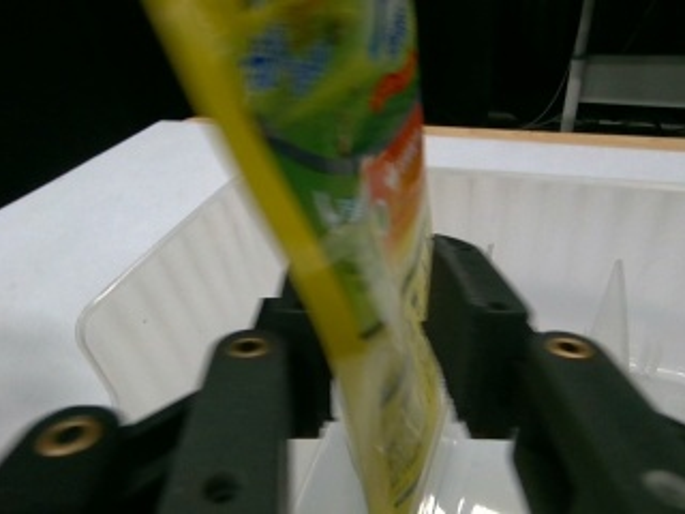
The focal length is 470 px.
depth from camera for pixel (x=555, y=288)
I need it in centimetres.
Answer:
21 cm from the camera.
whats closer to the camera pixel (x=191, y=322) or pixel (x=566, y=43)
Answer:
It's pixel (x=191, y=322).
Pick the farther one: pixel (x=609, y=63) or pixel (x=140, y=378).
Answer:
Pixel (x=609, y=63) lies farther out.
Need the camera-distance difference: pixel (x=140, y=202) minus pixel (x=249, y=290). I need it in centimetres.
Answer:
The gap is 19 cm.
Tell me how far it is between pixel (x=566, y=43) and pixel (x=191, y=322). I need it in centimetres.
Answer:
Straight line: 174 cm.
